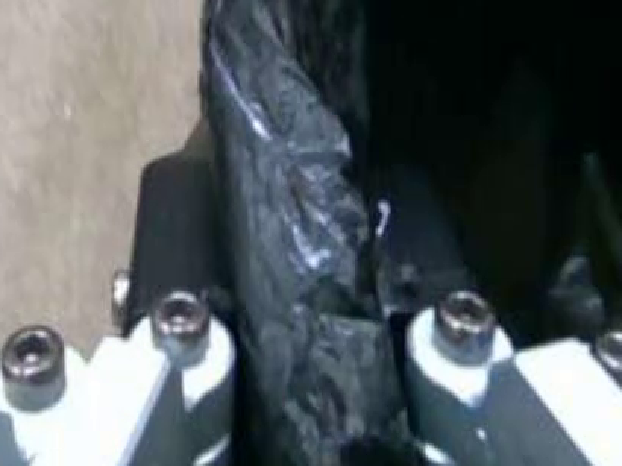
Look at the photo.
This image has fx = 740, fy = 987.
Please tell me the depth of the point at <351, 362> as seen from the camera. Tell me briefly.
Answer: About 8.7 cm from the camera.
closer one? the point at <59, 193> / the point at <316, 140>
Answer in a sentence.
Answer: The point at <316, 140> is closest.
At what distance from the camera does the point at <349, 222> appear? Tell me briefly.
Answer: Approximately 9.2 cm.
